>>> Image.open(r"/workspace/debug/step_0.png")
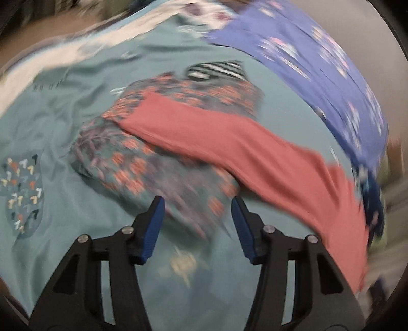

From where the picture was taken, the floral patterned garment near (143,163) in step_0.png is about 0.178 meters away.
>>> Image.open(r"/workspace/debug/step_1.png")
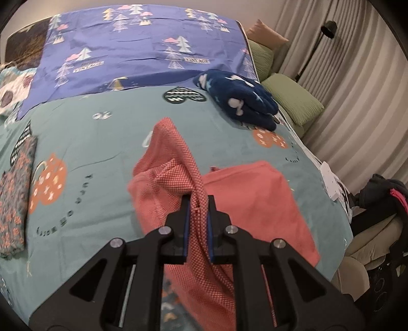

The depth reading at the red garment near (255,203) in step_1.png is 0.253 meters.
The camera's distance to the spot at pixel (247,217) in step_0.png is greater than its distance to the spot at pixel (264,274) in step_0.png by 0.041 meters.
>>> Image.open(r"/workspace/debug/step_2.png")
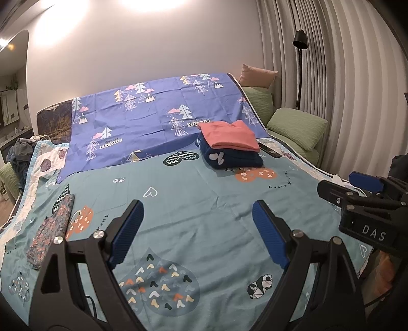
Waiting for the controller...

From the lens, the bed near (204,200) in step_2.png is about 0.382 meters away.
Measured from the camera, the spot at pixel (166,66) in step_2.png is 1.198 meters away.
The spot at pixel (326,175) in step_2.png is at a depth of 0.584 meters.
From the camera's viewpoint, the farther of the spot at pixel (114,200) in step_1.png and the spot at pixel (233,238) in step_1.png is the spot at pixel (114,200) in step_1.png.
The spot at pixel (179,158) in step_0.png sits 0.188 meters from the camera.
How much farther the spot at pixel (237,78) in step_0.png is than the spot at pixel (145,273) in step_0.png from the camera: 0.238 meters.
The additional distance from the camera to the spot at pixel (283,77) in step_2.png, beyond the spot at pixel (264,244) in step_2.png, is 0.975 meters.
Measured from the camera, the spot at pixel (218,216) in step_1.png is 0.090 meters away.
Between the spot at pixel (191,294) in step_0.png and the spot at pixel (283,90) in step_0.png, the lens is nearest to the spot at pixel (191,294) in step_0.png.
